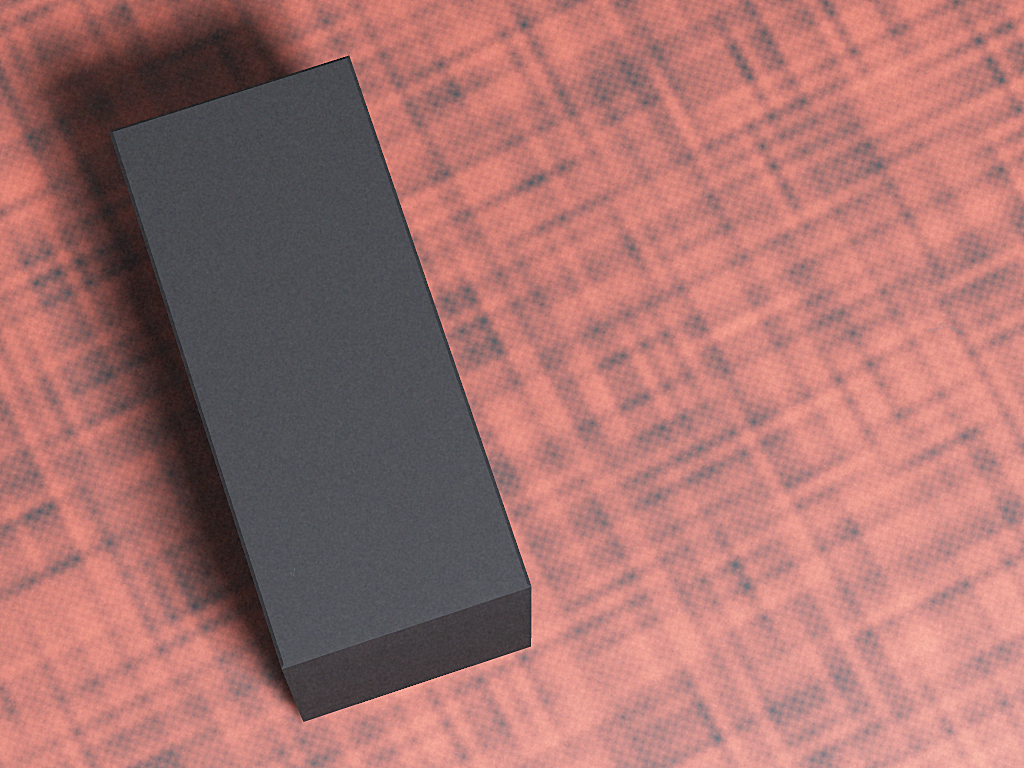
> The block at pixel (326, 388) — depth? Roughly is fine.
52 cm.
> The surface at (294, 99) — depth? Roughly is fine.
54 cm.
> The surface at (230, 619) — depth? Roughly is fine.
57 cm.
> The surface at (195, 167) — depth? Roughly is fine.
53 cm.
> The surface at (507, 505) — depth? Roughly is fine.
57 cm.
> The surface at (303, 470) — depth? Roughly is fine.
52 cm.
